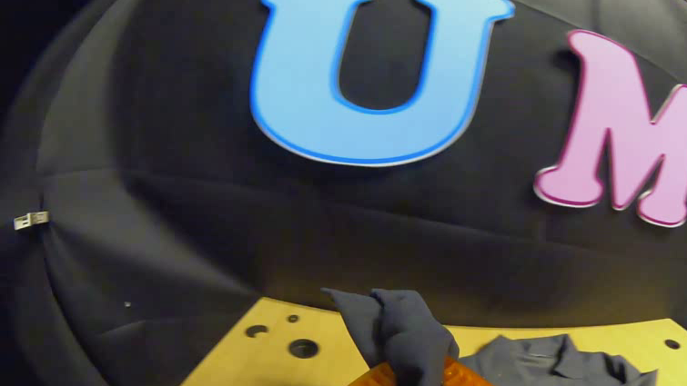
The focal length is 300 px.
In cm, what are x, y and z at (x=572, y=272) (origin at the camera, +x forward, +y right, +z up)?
(37.2, 39.3, -15.0)

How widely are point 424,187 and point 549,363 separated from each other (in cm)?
41.5

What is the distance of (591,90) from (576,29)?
0.113 metres

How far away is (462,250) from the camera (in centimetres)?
39.4

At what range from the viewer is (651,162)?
269 mm

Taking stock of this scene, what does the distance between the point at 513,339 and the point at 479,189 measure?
1.169ft

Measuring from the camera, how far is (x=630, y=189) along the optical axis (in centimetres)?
29.2

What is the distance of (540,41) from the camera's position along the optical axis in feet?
0.919

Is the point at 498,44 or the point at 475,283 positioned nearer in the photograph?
the point at 498,44

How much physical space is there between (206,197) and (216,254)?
0.420 ft

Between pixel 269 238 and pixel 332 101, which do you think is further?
pixel 269 238

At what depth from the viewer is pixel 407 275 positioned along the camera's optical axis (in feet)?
1.414

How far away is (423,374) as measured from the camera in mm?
97

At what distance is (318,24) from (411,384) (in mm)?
418

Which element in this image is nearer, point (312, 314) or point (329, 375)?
point (329, 375)

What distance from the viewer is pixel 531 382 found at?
0.942 ft

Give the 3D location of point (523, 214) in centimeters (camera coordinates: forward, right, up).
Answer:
(35.4, 25.3, -3.0)

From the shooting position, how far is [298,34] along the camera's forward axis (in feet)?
1.090

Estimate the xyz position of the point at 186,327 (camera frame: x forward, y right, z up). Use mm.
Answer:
(492, -358, -293)

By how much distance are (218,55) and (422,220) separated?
41.0 centimetres

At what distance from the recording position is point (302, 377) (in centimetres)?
36.8
